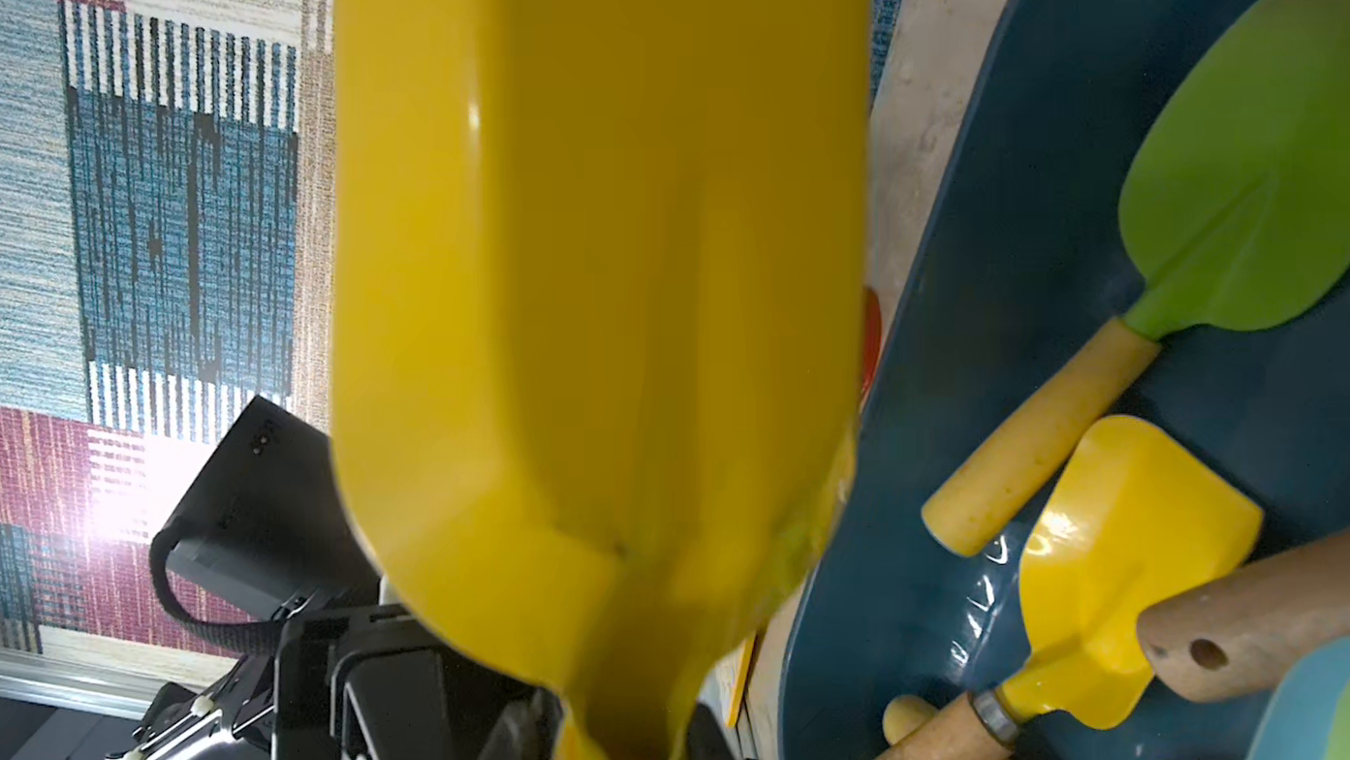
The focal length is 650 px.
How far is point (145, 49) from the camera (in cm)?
59.7
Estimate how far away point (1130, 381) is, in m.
0.226
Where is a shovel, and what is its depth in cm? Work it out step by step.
Position in the image: (1270, 162)
Edges: (1122, 192), (1304, 310)
Apparent span = √((1304 − 1122)² + (310 − 192)²) = 217 px
Real span ≈ 6.4 cm
Distance = focal length × real span ÷ apparent span = 650 × 6.4 ÷ 217 = 19.2 cm
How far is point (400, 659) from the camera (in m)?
0.156
